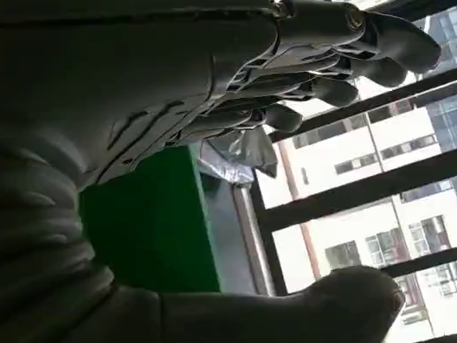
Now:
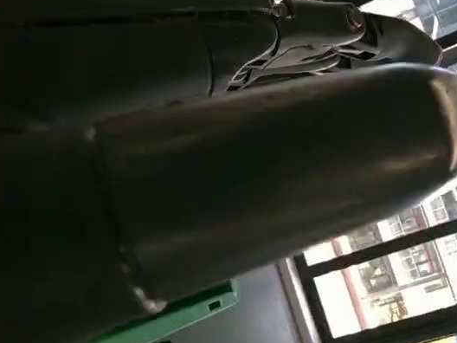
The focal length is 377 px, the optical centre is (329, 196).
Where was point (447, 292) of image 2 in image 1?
[426, 325]
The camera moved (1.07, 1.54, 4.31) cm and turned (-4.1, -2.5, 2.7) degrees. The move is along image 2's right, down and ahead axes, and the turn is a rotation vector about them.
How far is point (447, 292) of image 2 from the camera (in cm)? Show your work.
Same point in image 1: (426, 325)
Lens distortion: small
Without the rotation = (426, 325) rotated by (4.1, 2.5, -2.7) degrees = (447, 292)
Parallax in x = 447 − 447 = 0 px, too small to triangulate
Depth ≈ 257.6 cm
